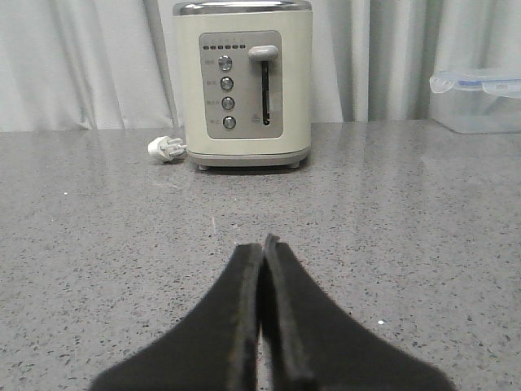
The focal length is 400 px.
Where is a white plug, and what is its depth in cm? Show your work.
Position in the image: (165, 148)
Edges: (167, 136), (167, 161)
Apparent size = 161 - 136 = 25 px
Physical size ≈ 3.2 cm
Distance from the camera = focal length · physical size / apparent size = 400 · 3.2 / 25 = 51.2 cm
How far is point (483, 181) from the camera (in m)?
0.415
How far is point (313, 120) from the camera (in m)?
0.691
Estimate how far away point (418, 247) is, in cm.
30.0
